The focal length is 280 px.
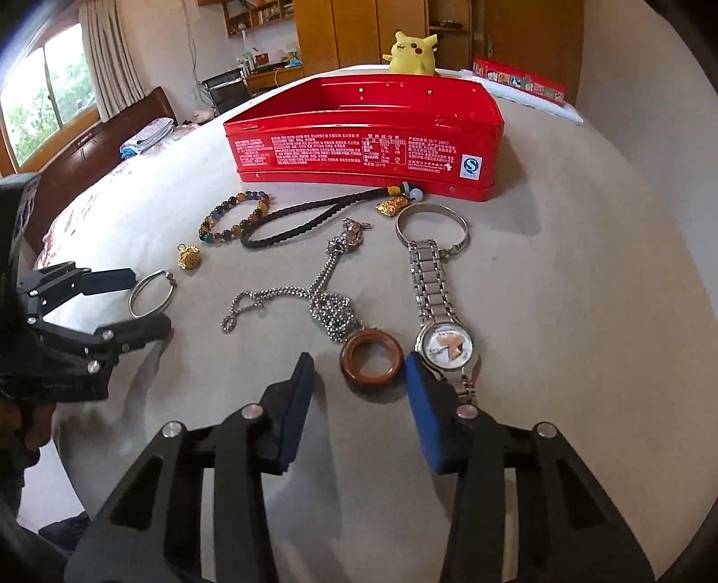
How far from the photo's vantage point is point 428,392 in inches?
3.38

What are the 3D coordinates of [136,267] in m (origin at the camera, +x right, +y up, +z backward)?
(-0.200, 0.024, -0.185)

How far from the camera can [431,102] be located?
0.314m

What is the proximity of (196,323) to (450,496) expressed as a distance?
0.161 metres

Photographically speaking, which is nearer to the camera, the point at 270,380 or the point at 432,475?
the point at 432,475

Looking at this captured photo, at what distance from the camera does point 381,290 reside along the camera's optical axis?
0.150 m

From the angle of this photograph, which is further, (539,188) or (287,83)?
(287,83)

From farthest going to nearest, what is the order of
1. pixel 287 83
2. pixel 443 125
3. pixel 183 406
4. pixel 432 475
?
pixel 287 83
pixel 443 125
pixel 183 406
pixel 432 475

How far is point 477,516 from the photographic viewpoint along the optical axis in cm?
3.7

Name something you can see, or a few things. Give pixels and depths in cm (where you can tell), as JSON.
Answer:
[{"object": "wristwatch", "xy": [442, 323], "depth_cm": 13.2}, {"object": "silver chain necklace", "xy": [314, 296]}, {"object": "brown ring", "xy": [371, 359]}, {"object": "bed", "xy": [112, 148]}]

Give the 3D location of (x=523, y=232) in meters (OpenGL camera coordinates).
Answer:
(0.119, 0.045, -0.172)

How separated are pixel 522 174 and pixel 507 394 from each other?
0.226 m

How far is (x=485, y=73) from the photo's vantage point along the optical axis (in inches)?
19.00

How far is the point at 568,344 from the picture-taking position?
0.117 metres

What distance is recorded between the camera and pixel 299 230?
18.0cm

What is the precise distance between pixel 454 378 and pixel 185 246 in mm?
209

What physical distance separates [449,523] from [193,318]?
0.172 m

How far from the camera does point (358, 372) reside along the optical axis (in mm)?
121
